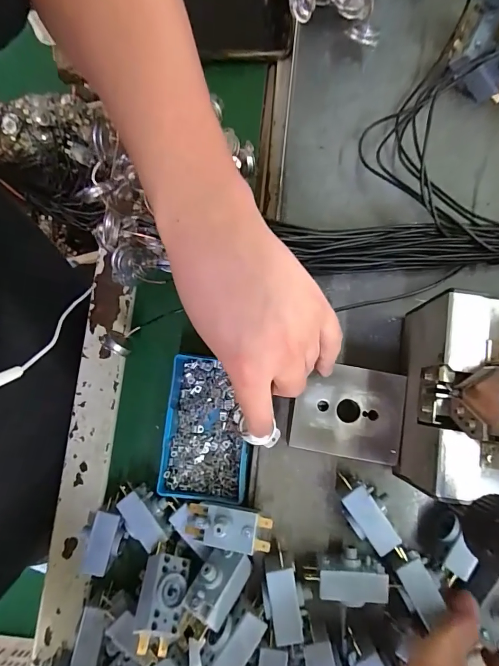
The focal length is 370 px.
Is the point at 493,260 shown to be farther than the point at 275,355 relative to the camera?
Yes

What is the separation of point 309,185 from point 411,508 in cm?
28.0

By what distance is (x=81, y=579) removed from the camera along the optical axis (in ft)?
1.04

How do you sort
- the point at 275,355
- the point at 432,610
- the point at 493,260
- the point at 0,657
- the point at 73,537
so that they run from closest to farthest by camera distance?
the point at 275,355, the point at 432,610, the point at 493,260, the point at 73,537, the point at 0,657

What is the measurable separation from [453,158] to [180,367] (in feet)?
1.03

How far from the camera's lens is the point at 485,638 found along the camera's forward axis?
24.2 cm

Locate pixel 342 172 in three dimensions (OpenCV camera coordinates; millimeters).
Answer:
(83, -142, 331)

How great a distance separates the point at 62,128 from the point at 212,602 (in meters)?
0.78

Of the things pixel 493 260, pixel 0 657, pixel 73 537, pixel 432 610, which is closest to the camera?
pixel 432 610

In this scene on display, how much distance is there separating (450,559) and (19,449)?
34.4cm

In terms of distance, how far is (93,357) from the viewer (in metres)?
0.34

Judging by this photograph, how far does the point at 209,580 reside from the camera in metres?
0.26

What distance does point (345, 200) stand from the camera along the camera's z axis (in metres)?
0.33

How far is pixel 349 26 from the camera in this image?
33.1 centimetres

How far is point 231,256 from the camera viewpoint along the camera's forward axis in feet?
0.65

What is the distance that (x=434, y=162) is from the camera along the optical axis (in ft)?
1.13

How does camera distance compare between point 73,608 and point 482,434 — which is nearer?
point 482,434

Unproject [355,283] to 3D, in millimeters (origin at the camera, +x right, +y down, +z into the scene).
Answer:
(91, -42, 314)

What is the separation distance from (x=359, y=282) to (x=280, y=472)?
0.17 metres

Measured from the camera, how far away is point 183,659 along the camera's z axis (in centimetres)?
27.9

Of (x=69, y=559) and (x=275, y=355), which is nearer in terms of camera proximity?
(x=275, y=355)

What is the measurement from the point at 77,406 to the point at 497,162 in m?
0.42

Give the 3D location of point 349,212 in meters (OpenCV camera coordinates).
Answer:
(0.089, -0.106, 0.327)
